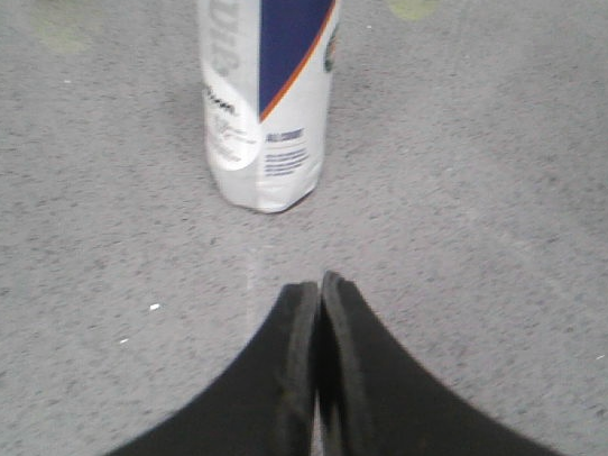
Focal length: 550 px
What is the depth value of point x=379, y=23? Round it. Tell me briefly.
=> Close to 51 centimetres.
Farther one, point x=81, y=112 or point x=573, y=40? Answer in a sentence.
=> Point x=573, y=40 is further.
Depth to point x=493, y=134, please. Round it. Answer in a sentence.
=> The camera is 43 centimetres from point x=493, y=134.
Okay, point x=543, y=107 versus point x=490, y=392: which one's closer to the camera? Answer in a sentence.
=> Pretty sure it's point x=490, y=392.
